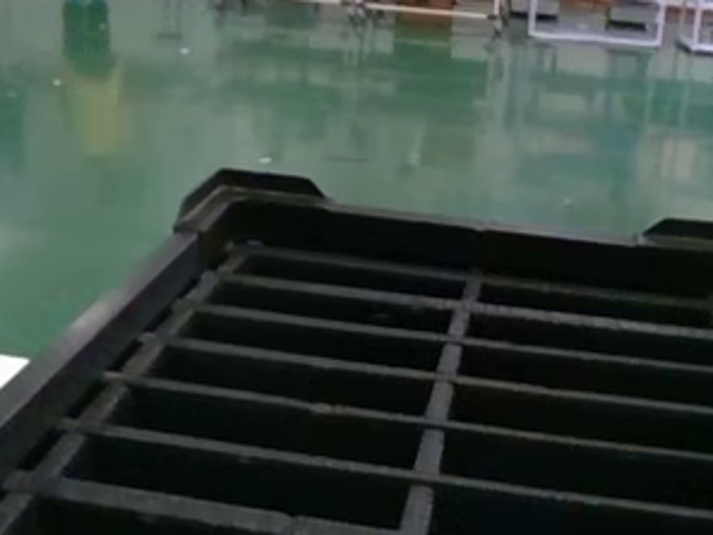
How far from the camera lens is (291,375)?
45.5 cm

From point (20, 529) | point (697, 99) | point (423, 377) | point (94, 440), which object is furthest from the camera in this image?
point (697, 99)

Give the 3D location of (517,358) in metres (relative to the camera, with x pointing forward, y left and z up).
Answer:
(0.471, -0.081, -0.045)

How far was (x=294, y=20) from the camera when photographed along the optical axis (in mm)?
5763

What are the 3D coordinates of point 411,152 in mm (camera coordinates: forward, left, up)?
(3631, -217, 449)

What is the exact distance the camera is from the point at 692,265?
537 millimetres

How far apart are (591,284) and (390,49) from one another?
15.916 ft

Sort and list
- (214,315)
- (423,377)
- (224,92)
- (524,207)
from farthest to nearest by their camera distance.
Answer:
(224,92) → (524,207) → (214,315) → (423,377)

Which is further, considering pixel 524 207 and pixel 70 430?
pixel 524 207

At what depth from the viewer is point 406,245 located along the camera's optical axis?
1.866ft

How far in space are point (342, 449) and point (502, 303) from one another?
0.164 m

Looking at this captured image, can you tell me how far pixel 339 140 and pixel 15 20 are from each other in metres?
2.645

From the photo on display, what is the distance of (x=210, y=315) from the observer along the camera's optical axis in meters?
0.499

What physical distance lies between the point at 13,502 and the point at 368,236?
0.887ft

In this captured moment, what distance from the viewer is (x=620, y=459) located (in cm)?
39.5

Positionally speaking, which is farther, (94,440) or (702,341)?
(702,341)

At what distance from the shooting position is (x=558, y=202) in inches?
126.50

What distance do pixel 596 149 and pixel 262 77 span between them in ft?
5.471

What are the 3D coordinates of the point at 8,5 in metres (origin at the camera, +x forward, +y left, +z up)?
(5.689, 2.088, 1.578)

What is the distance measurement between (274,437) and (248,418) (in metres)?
0.014

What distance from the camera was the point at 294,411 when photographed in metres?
0.421

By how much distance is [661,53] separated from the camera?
5.538 metres

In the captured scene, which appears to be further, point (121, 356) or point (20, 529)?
point (121, 356)
